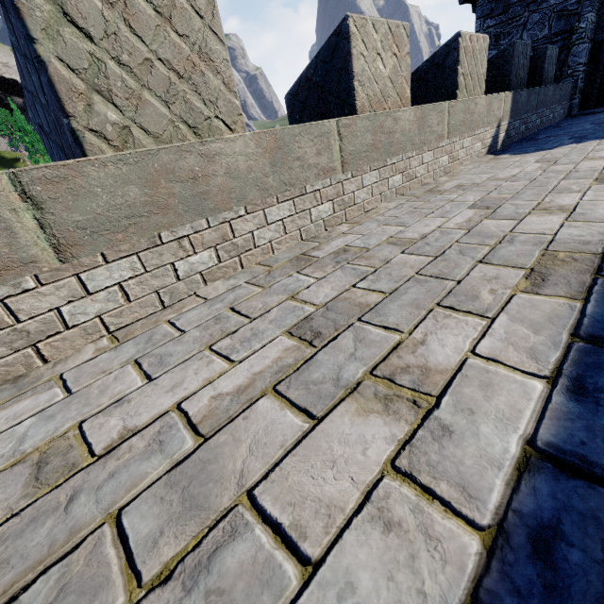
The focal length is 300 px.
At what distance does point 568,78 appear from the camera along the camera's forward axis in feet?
33.9

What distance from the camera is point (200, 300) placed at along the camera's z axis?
2.31 meters

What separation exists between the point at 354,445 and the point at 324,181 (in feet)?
9.12

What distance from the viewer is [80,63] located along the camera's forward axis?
73.7 inches

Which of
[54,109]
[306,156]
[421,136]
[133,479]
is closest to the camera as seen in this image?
[133,479]

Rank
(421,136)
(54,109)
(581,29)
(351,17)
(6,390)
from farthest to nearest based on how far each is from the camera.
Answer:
(581,29) → (421,136) → (351,17) → (54,109) → (6,390)

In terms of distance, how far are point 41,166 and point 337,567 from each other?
7.39 ft

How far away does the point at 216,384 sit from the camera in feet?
4.60

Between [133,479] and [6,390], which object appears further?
[6,390]

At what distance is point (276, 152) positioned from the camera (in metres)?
2.67

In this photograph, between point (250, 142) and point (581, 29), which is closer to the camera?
point (250, 142)

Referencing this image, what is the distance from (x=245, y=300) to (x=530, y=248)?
1953mm

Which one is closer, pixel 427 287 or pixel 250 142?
pixel 427 287

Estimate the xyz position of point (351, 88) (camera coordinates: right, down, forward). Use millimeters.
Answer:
(586, -2527, 3570)

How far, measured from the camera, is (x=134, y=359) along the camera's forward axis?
1.74m

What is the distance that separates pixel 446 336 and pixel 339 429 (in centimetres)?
70

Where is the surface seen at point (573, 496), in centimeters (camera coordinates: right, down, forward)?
(70, 50, 78)

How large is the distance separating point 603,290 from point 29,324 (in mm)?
3089

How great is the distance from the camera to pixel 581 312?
1.40 metres

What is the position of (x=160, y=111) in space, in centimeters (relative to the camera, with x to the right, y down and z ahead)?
(-104, -140, 223)

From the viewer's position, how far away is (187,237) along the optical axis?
7.54 ft

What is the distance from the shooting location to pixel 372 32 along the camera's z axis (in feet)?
11.6

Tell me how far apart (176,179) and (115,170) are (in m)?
0.38
